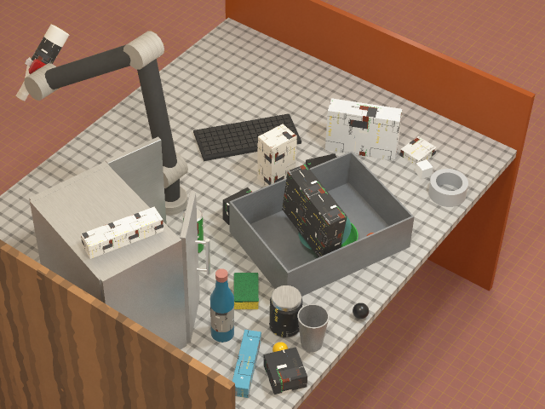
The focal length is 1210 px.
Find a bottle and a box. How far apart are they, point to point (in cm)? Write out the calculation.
Bottle: at (46, 52), depth ≈ 347.8 cm
Box: at (285, 371), depth ≈ 297.8 cm
Difference across the image ≈ 108.5 cm
Depth difference = 347.8 − 297.8 = 50.0 cm
Total distance = √(difference across the image² + depth difference²) = √(108.5² + 50.0²) = 119.5 cm
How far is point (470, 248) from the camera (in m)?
4.01
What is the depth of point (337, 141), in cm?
358.1
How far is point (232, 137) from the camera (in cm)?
362.1
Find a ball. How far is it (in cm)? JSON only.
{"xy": [360, 311], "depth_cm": 312.8}
